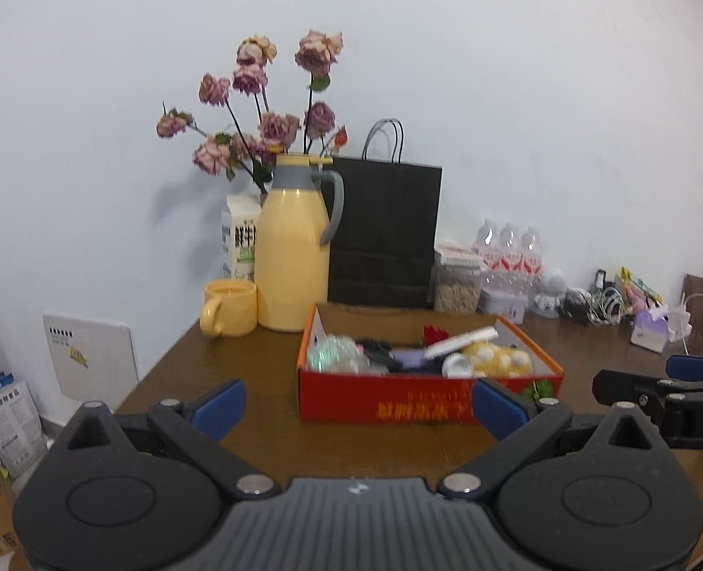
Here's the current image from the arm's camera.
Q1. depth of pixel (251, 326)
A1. 24.0 inches.

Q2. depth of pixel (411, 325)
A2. 23.2 inches.

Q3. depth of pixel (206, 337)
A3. 22.4 inches.

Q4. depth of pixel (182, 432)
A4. 2.9 inches.

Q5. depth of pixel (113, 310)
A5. 35.0 inches.

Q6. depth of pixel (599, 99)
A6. 29.1 inches.

